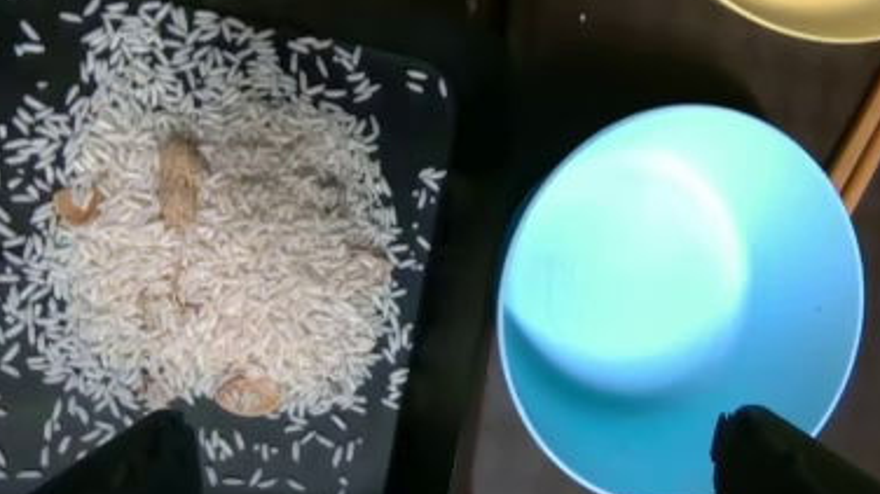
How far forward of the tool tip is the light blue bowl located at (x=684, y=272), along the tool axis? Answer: about 15.5 centimetres
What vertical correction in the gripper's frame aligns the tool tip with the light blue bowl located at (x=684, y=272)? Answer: down by 7.5 centimetres
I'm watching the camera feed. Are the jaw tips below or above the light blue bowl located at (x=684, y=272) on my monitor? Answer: below
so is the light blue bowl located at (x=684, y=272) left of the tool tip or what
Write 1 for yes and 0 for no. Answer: 0
